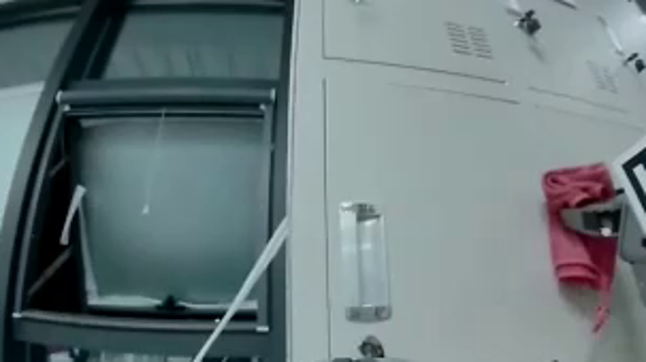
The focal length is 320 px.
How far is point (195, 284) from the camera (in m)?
1.145
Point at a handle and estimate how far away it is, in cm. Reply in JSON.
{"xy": [359, 222], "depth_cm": 29.5}
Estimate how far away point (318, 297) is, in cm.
26.6
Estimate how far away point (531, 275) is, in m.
0.310
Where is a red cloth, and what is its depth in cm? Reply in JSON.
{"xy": [585, 258], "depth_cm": 29.0}
